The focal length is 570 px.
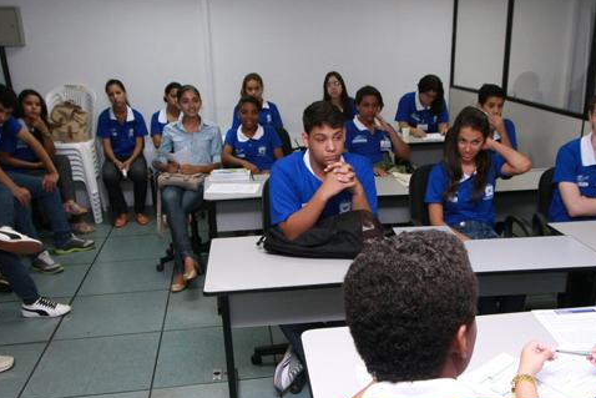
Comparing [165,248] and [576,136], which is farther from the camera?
[165,248]

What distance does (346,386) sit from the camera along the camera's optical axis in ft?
4.83

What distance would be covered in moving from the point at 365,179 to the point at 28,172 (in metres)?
3.25

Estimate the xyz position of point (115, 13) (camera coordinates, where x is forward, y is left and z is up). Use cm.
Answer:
(624, 185, 186)

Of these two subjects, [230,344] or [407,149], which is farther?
[407,149]

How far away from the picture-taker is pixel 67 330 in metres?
3.38

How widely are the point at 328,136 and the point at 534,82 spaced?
4.20m

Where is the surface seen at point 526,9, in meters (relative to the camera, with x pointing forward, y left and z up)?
(6.38, -2.53, 2.05)

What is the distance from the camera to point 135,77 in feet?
20.9

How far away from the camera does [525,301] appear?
11.0 ft

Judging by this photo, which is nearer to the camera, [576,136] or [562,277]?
[562,277]

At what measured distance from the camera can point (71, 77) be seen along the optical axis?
629 cm

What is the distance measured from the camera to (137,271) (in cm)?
426

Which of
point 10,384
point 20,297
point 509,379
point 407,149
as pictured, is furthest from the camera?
point 407,149

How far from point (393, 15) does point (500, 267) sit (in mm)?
4907

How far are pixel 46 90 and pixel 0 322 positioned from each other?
339 centimetres

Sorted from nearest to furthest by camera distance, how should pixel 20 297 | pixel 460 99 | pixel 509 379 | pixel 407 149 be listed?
1. pixel 509 379
2. pixel 20 297
3. pixel 407 149
4. pixel 460 99

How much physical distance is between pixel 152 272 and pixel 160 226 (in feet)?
1.13

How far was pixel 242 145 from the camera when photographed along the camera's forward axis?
4.70 metres

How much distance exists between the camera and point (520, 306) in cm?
309

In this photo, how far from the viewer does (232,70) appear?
6.47m

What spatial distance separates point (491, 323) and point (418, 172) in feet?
4.57

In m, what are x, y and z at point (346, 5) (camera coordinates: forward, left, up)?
(6.48, -0.55, 2.07)
